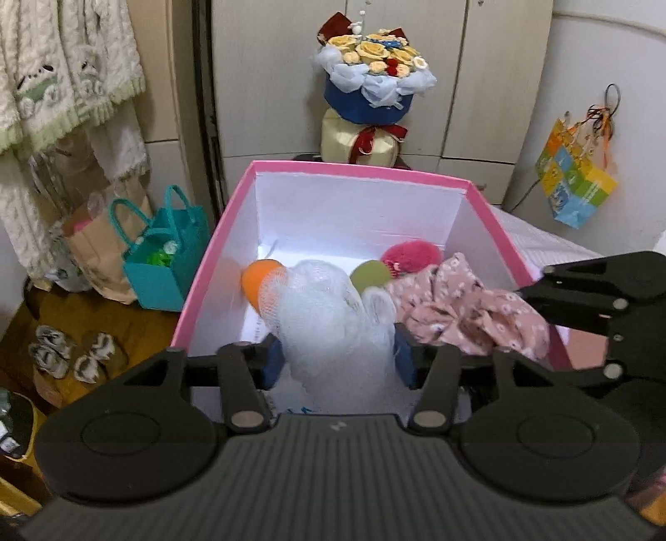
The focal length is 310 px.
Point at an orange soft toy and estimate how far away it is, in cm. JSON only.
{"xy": [257, 267], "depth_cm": 24.6}
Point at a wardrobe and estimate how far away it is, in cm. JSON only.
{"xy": [484, 49], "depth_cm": 71.2}
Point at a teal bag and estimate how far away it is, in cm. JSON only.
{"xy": [160, 288], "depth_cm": 74.5}
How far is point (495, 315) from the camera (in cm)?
12.4
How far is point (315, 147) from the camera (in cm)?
89.3
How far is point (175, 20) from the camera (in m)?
0.65
